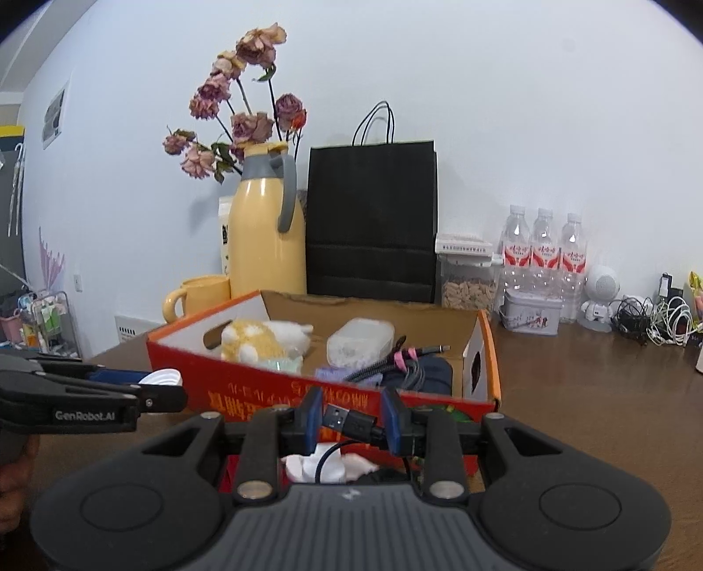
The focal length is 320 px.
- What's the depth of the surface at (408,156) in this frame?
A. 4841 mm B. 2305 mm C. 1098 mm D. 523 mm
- D
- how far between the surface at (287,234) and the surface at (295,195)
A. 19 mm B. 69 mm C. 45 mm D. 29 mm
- B
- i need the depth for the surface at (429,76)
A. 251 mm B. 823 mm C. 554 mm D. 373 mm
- C
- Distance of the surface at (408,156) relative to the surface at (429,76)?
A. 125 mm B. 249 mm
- B
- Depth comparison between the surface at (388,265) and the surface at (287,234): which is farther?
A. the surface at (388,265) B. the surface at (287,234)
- A
